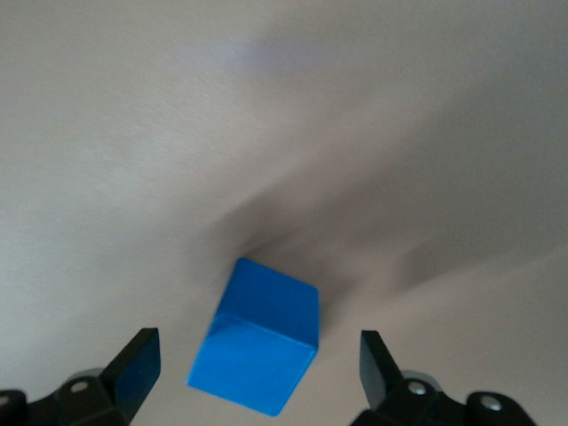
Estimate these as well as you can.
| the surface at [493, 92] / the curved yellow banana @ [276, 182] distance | no curved yellow banana visible |
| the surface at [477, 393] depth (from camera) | 10.2cm |
